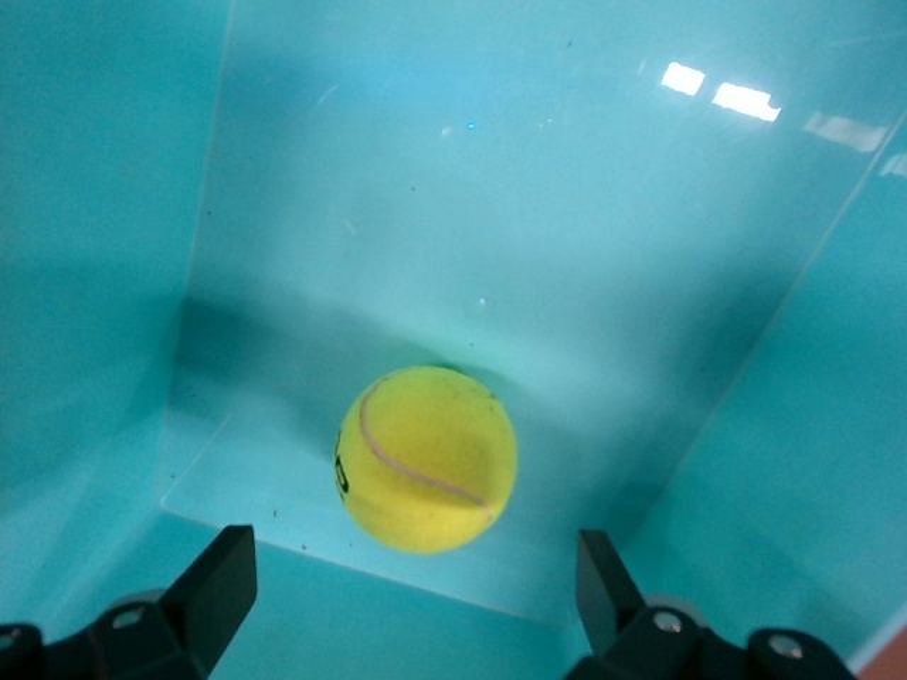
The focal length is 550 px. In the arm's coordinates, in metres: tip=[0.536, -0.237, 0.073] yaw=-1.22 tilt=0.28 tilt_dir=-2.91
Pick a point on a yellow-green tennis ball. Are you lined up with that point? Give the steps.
Yellow-green tennis ball: at (427, 442)
Where the gripper would land: (422, 524)
Gap right in the image ≈ 0.002 m
Gap up in the image ≈ 0.025 m
Image right, in the arm's axes = (cos(yaw), sin(yaw)) = (cos(-1.22), sin(-1.22)) = (0.344, -0.939)
Image up, in the arm's axes = (-sin(yaw), cos(yaw)) = (0.939, 0.344)
Move = gap right × image right + gap up × image up = 0.002 × (0.344, -0.939) + 0.025 × (0.939, 0.344) = (0.024, 0.007) m
New position = tip + move = (0.536, -0.237) + (0.024, 0.007) = (0.560, -0.230) m
Distance to move = √(0.024² + 0.007²) = 0.025 m
Lined up (within 0.02 m)? 0.025 ≥ 0.02, so no
